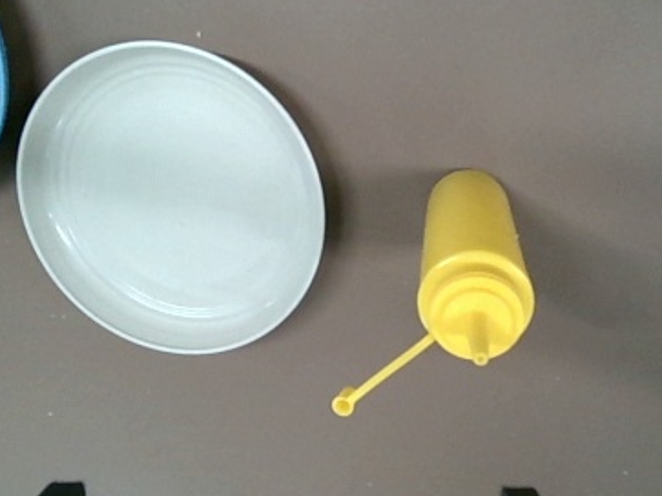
Input: Estimate the beige-white plate's real width, not how big it looks in the image. (in mm)
Output: 196 mm
Input: what's the real distance the beige-white plate at pixel (172, 196) to the bottle at pixel (473, 263)
(in mm)
Output: 229 mm
